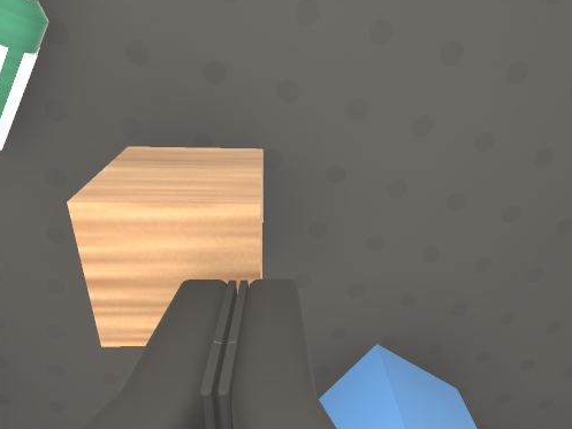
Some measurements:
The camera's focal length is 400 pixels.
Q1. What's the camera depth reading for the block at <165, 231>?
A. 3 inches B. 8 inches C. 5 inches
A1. A

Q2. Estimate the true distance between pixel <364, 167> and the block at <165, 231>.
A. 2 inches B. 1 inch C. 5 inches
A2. A

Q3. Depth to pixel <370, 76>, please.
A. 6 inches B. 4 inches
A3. B

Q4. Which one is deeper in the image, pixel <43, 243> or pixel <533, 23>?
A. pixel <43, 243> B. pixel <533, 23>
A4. A

